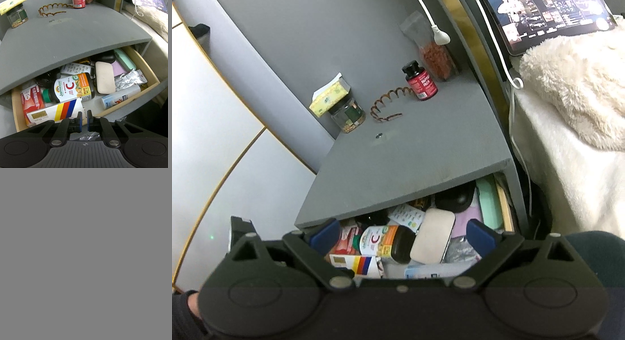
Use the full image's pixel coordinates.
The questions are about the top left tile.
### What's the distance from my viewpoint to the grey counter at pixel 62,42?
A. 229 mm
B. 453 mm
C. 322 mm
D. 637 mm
A. 229 mm

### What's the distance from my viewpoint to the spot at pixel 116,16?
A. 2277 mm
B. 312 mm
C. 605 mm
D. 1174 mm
B. 312 mm

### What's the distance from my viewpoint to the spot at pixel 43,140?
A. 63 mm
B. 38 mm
A. 63 mm

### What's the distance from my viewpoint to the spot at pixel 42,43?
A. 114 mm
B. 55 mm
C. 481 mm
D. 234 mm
D. 234 mm

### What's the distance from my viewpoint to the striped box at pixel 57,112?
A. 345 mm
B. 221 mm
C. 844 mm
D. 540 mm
B. 221 mm

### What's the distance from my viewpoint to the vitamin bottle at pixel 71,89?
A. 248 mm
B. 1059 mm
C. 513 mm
A. 248 mm

